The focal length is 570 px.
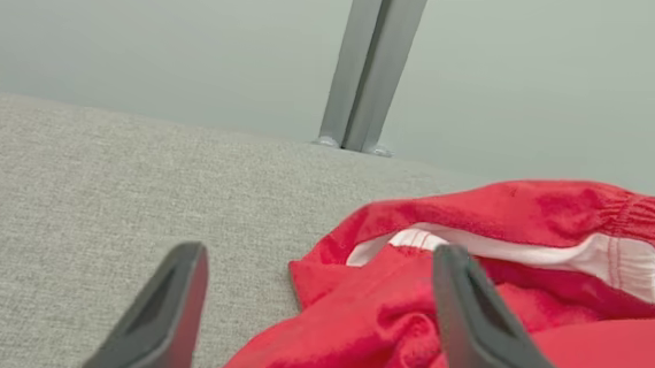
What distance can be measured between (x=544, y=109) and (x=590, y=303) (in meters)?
0.542

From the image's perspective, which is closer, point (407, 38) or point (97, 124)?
point (97, 124)

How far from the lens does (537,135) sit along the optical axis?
73.7 centimetres

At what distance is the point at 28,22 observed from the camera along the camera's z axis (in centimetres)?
58.4

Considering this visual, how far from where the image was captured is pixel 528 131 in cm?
73.2

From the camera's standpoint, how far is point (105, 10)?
589 mm

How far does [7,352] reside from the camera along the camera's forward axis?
0.181 meters

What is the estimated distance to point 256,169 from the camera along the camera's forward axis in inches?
13.20

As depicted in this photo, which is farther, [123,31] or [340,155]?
[123,31]

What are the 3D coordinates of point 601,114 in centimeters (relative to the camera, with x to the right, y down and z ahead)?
(34.7, -8.7, 73.2)

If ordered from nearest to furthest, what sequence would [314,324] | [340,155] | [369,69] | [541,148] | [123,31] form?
[314,324] → [340,155] → [123,31] → [369,69] → [541,148]

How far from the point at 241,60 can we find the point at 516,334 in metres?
0.590

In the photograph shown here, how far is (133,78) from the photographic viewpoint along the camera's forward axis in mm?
630

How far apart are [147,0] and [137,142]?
1.035ft

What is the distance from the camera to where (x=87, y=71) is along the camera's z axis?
61.9 cm

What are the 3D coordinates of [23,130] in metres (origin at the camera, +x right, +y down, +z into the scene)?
(-0.173, -0.031, 0.313)

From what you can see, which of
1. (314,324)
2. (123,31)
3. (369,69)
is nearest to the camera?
(314,324)

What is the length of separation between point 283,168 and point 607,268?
19.1 cm

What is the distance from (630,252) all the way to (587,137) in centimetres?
58.9

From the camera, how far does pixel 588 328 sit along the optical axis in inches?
7.20

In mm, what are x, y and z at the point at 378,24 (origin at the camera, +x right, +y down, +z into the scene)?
(57, -180, 654)

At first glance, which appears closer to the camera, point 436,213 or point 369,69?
point 436,213

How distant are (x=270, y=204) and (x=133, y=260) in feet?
0.284
